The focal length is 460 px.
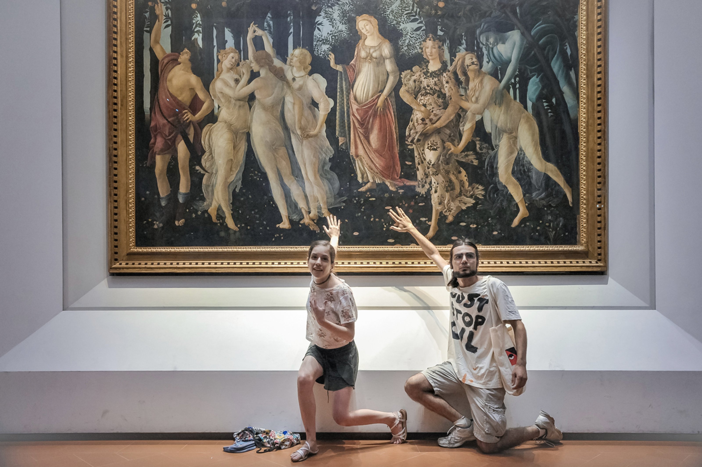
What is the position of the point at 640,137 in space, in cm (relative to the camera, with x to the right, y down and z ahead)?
(252, -84, 397)

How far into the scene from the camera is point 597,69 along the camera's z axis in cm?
397

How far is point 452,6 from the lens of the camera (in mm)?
4023

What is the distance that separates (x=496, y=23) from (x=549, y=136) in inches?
43.4

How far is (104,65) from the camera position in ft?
13.3

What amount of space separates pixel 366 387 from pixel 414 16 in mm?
3196

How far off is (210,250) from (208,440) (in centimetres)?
155

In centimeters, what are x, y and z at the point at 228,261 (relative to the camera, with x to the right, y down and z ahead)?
(-109, 25, 404)

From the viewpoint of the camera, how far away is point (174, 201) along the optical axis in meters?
4.07

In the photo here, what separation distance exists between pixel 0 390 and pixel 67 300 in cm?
81

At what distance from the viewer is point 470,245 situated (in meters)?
3.42

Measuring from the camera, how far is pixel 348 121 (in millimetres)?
4066

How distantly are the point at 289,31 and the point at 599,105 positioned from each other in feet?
9.16

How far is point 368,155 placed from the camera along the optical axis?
4.06m

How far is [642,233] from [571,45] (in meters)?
1.76

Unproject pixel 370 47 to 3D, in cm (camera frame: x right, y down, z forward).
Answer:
(18, -164, 404)

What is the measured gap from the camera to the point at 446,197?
402 centimetres

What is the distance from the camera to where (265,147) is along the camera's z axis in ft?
13.4
